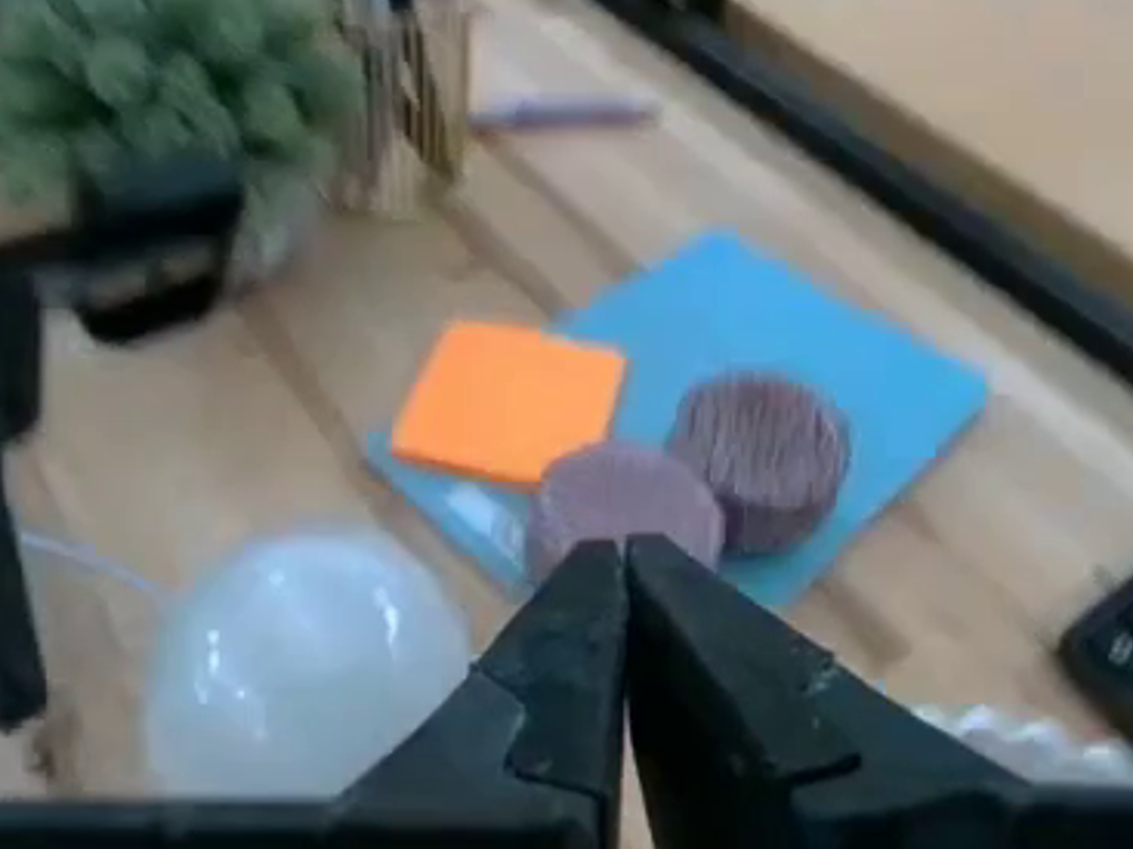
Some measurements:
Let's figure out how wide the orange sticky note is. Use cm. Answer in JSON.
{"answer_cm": 7.6}

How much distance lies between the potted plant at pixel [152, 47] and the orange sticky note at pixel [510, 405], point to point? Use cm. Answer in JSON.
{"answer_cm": 18.0}

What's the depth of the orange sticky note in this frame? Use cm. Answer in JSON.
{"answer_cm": 39.0}

